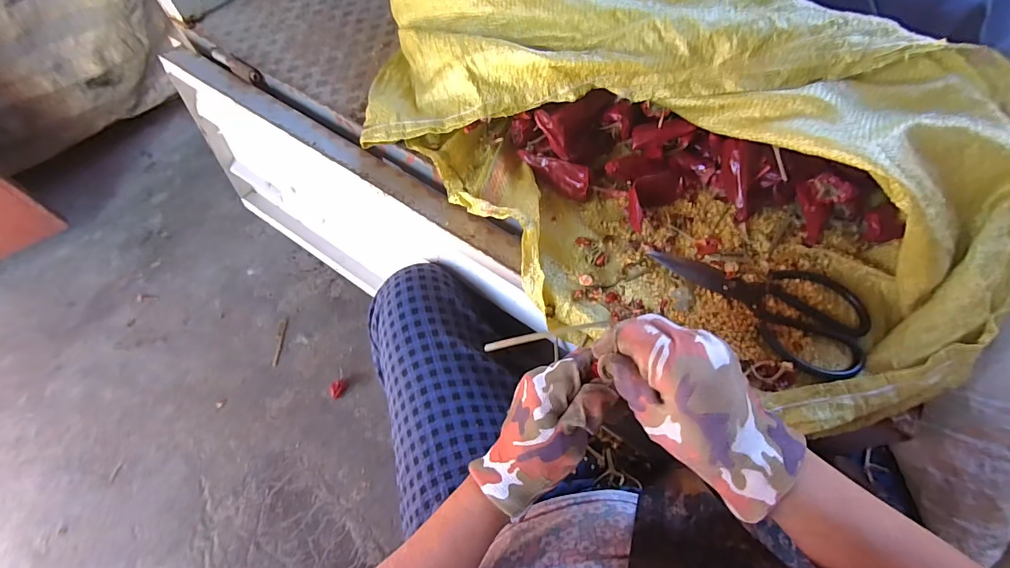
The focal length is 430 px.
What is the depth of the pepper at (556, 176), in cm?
45.4
